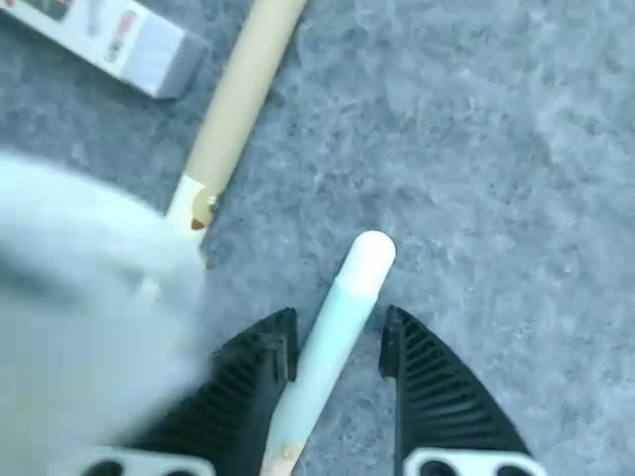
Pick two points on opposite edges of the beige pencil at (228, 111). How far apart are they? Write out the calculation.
True size ≈ 1.1 cm
Edges: (210, 104), (254, 122)
Size in the image = √((254 − 210)² + (122 − 104)²) = 48 px
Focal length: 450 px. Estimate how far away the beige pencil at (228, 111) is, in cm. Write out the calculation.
Depth = focal length × true size ÷ size in the image = 450 × 1.1 ÷ 48 = 10.3 cm
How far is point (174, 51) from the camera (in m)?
0.10
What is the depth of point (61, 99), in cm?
11.5
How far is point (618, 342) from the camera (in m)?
0.12
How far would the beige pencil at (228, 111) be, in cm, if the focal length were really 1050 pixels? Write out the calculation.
Depth = focal length × true size ÷ size in the image = 1050 × 1.1 ÷ 48 = 24.1 cm
